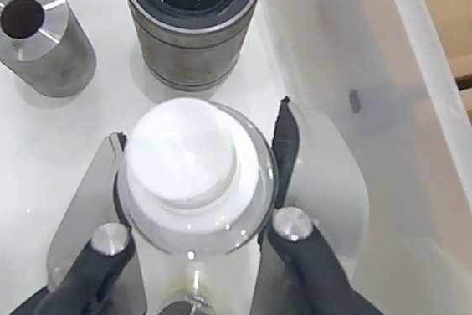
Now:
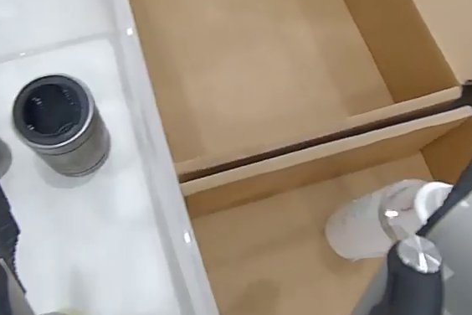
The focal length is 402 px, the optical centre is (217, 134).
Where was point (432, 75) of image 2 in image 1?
out of view
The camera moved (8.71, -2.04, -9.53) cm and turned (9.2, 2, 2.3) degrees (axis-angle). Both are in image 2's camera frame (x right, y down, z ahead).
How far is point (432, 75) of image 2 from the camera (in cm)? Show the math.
In image 1: out of view, so can't triangulate
Estimated depth ≈ 29.7 cm
